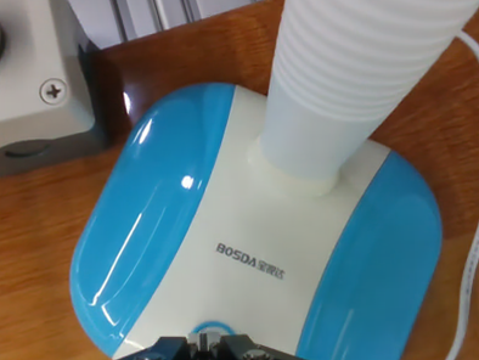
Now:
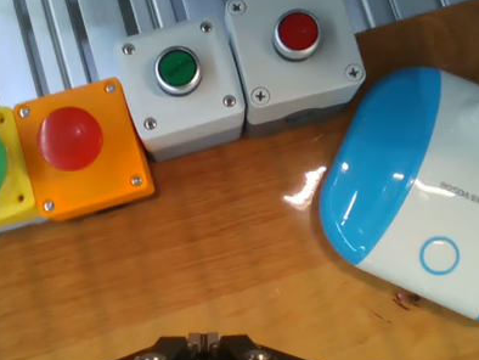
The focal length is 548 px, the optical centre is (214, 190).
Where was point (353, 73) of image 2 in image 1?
[52, 92]
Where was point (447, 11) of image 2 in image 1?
[264, 7]
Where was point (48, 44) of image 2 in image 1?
out of view
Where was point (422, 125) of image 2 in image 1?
[199, 163]
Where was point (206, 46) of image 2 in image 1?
out of view
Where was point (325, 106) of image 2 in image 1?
[53, 137]
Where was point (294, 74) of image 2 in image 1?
out of view
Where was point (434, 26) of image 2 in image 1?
[246, 27]
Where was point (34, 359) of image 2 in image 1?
out of view
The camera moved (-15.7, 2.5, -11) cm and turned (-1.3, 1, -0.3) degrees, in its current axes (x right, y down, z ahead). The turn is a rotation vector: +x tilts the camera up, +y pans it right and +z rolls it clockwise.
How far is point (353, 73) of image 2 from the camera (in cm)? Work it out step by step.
Same point in image 1: (52, 92)
Lens distortion: small
Corrected for the turn = (52, 92) rotated by (1.3, -1, 0.3) degrees = (41, 78)
Parallax in x = 41 - 353 = -312 px
Pixels from centre = 41 - 214 = -173 px
Depth = (focal length * move right - pixels from centre * move ahead) / parallax = (548 * (-15.7) - (-173) * (-11)) / (-312) = (-8603.6 - 1903) / (-312) = -10506.6 / (-312) = 33.7 cm
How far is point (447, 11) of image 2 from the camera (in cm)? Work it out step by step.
Same point in image 1: (264, 7)
Lens distortion: small
Corrected for the turn = (264, 7) rotated by (1.3, -1, 0.3) degrees = (256, -6)
Parallax in x = 256 - 447 = -191 px
Pixels from centre = 256 - 214 = 42 px
Depth = (focal length * move right - pixels from centre * move ahead) / parallax = (548 * (-15.7) - 42 * (-11)) / (-191) = (-8603.6 - (-462)) / (-191) = -8141.6 / (-191) = 42.6 cm
